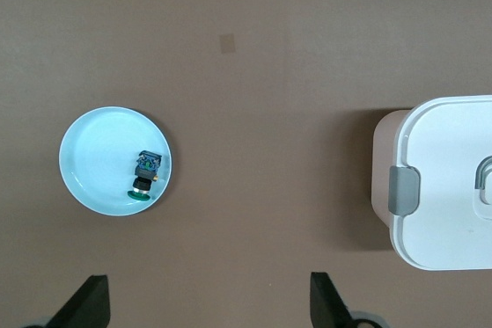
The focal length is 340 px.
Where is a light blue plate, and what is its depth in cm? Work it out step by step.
Location: (91, 164)
Endpoints: (59, 161), (172, 161)
Size in pixels = 172 - 59 = 113 px
Actual size ≈ 18.6 cm
Depth = focal length × actual size / size in pixels = 340 × 18.6 / 113 = 56.0 cm
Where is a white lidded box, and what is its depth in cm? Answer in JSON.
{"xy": [450, 183], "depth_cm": 43.6}
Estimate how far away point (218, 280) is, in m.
0.620
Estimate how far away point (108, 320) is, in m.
0.148
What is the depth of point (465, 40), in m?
0.558
